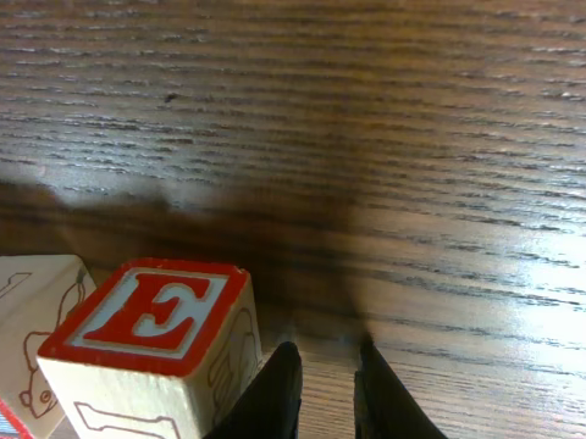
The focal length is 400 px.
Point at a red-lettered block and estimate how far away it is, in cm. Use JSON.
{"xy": [150, 355], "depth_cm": 6.7}
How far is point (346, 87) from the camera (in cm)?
6.6
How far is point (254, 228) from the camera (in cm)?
8.2
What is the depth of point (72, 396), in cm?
7.1
